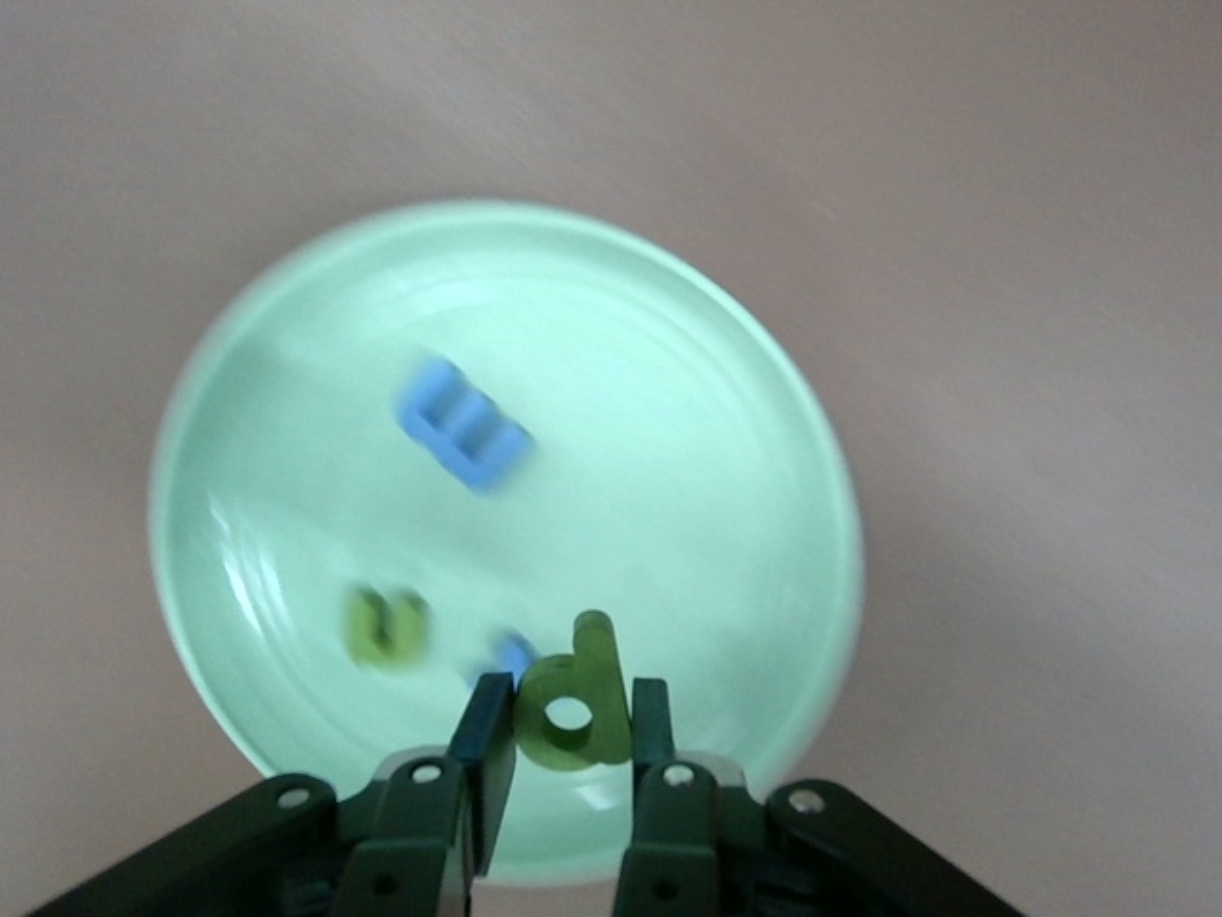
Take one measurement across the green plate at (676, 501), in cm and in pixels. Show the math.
Actual size ≈ 19.3 cm
Opposite edges: (151, 500), (850, 494)
Size in the image = √((850 - 151)² + (500 - 494)²) = 699 px
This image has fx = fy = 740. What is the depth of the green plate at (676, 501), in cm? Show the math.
Depth = focal length × actual size / size in the image = 740 × 19.3 / 699 = 20.4 cm
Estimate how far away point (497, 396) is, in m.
0.22
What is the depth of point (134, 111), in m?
0.21
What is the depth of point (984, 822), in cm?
24.9
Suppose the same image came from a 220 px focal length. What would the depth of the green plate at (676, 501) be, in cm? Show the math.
Depth = focal length × actual size / size in the image = 220 × 19.3 / 699 = 6.1 cm
